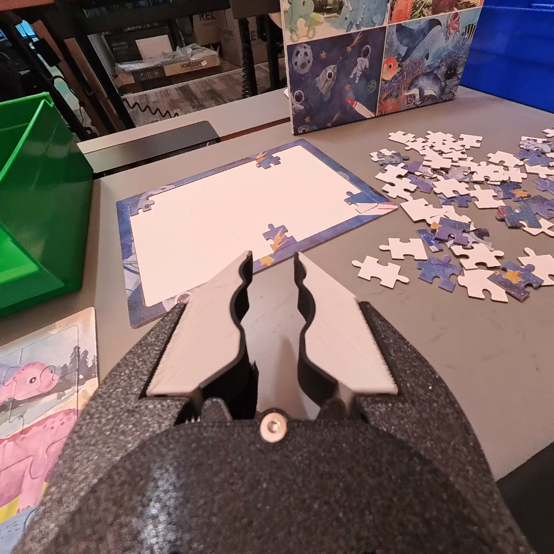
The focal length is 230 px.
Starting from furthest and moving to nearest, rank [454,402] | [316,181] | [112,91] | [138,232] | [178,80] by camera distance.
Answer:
[178,80] > [112,91] > [316,181] > [138,232] > [454,402]

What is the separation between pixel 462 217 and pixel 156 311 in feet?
1.047

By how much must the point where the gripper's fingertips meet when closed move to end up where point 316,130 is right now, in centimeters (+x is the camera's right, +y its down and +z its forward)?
(6.9, -23.8, 24.7)

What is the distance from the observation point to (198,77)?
316.3 centimetres

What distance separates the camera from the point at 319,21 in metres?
0.312

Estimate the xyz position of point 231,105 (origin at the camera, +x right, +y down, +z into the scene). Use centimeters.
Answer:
(-10.0, -37.7, 51.0)

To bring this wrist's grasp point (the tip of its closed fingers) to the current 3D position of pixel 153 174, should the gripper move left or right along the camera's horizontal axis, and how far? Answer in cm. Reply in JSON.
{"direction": "left", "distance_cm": 19.2}

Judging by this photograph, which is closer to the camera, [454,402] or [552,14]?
[454,402]

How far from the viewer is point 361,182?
0.298 m

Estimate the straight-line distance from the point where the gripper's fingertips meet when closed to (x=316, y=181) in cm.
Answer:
20.0

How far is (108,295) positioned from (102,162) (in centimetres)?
30.8

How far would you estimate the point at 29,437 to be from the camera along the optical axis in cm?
16.0

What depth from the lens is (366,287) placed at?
20.7 centimetres

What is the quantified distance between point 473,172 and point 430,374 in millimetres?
335

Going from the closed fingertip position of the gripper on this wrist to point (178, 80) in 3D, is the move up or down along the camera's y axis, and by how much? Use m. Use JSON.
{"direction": "up", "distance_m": 2.605}

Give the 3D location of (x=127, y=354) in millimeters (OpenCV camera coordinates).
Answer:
(-46, 24, 72)

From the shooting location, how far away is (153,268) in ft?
0.804

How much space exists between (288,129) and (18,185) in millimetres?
368

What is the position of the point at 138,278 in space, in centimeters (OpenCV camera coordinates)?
(-14.2, 0.1, 23.9)

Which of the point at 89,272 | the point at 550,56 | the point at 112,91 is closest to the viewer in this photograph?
the point at 89,272

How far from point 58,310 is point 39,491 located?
0.144 m

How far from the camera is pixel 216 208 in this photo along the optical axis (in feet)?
0.972

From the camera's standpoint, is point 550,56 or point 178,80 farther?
point 178,80

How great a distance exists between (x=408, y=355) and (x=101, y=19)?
5.650 feet

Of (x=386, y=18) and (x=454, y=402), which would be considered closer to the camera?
(x=454, y=402)

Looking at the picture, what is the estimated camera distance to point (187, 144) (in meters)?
0.413

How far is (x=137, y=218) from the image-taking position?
0.984ft
